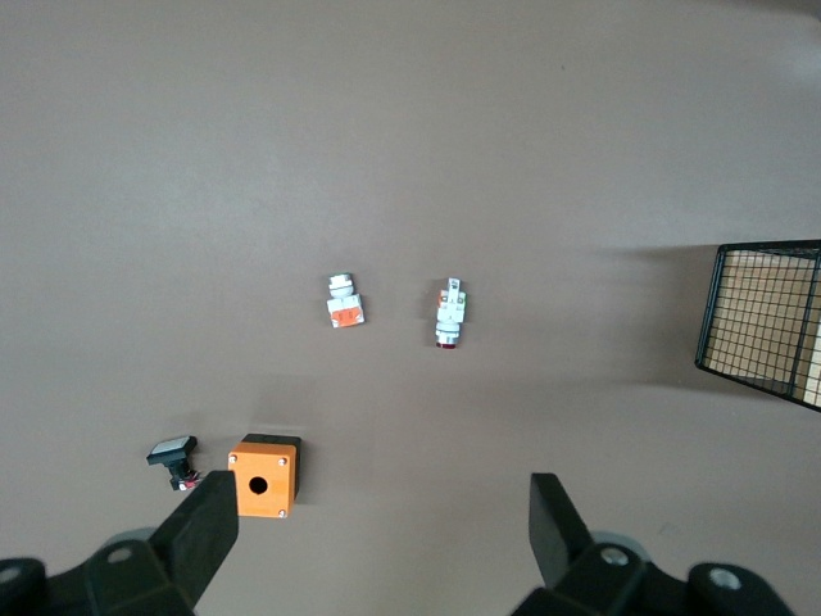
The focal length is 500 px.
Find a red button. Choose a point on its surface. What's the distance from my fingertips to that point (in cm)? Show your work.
Where the fingertips would meet: at (383, 501), depth ≈ 16.4 cm
Red button: at (449, 313), depth ≈ 58.1 cm
Ahead = object depth - fingertip depth = 58.1 - 16.4 = 41.7 cm
Right of the fingertips ≈ 5.1 cm
Down from the fingertips ≈ -6.2 cm
Total distance = sqrt(ahead^2 + right^2 + down^2) = sqrt(41.7^2 + 5.1^2 + (-6.2)^2) = 42.5 cm
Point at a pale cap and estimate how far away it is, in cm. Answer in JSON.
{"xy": [173, 453], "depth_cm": 60.5}
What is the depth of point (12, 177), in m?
0.590
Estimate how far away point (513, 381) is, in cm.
62.9
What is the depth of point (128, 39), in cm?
57.5
